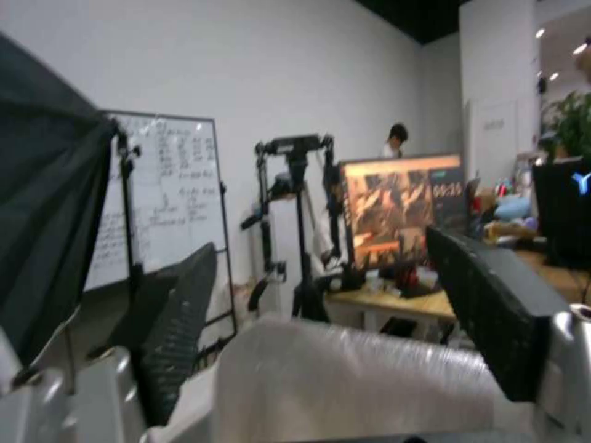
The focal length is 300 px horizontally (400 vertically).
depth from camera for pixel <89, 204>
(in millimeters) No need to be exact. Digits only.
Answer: 756
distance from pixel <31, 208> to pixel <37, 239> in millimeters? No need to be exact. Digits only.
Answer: 51
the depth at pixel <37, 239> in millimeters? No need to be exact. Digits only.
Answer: 642
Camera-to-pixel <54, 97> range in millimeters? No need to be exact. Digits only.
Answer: 670
